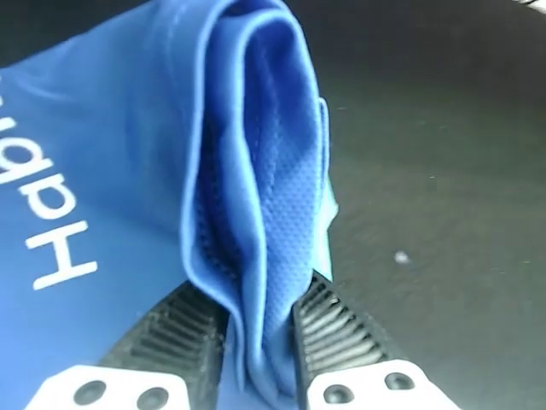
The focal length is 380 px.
1. how far is it the surface at <492, 47> to the surface at <467, 277>
187 mm
2. Do you think the surface at <492, 47> or the surface at <368, 291> is closer to the camera?
The surface at <368, 291>
3. Range to the surface at <397, 302>?
241 mm
